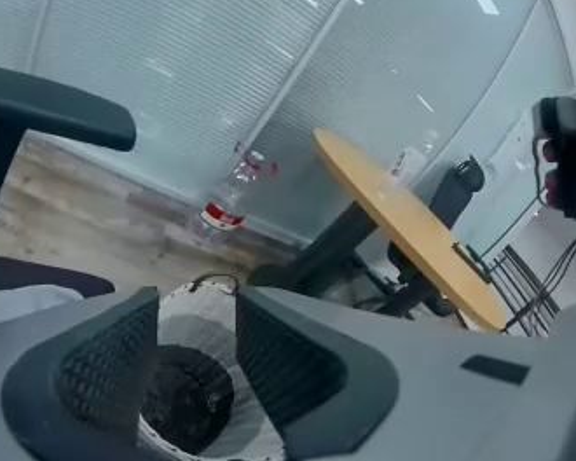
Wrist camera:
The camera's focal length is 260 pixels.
Q: Point to the basket.
A: (196,381)
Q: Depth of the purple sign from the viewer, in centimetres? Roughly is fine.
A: purple sign not visible
Q: Say how much deeper pixel (205,231) sits than pixel (192,386). Answer in centimetres. Roughly is fine.
A: 41cm
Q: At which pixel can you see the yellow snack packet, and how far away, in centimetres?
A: not in frame
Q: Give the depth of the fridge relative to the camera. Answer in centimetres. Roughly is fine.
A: can't see any fridge
Q: i need the depth for pixel (397,28)
Answer in centimetres. Roughly is fine.
A: 101cm
